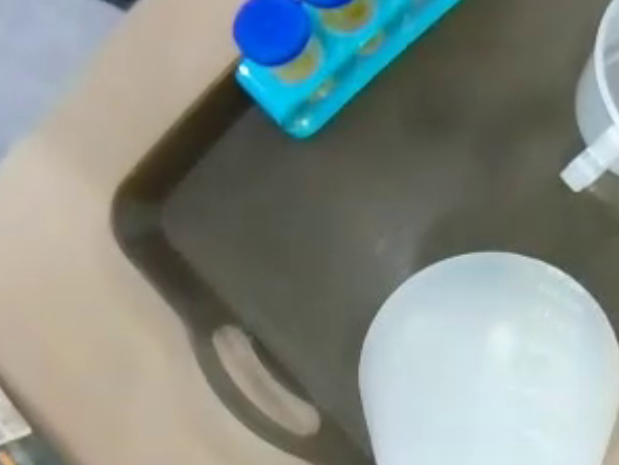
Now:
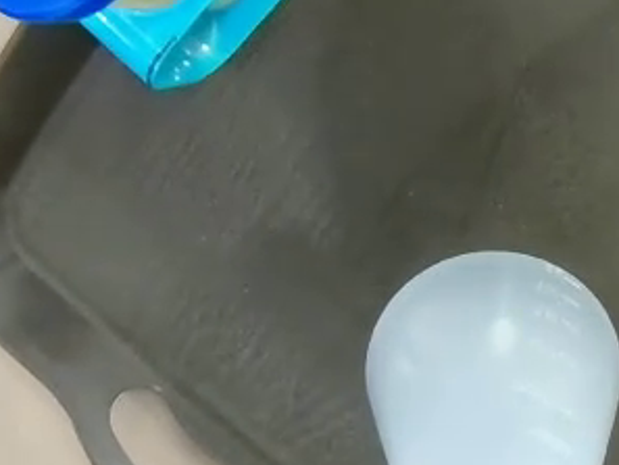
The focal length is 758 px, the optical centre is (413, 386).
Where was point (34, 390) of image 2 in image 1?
[153, 335]
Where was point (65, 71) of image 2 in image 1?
[219, 129]
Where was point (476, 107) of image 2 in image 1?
[446, 165]
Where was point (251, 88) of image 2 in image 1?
[325, 150]
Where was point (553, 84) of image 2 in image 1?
[488, 153]
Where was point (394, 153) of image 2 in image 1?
[401, 189]
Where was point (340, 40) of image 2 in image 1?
[376, 127]
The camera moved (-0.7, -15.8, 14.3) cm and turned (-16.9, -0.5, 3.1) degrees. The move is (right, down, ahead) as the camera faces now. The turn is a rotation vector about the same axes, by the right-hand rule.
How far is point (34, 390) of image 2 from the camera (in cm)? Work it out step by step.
Same point in image 1: (153, 335)
Lens distortion: too large to triangulate
Estimated depth ≈ 29.0 cm
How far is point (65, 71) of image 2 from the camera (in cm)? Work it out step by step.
Same point in image 1: (219, 129)
Lens distortion: too large to triangulate
Estimated depth ≈ 21.9 cm
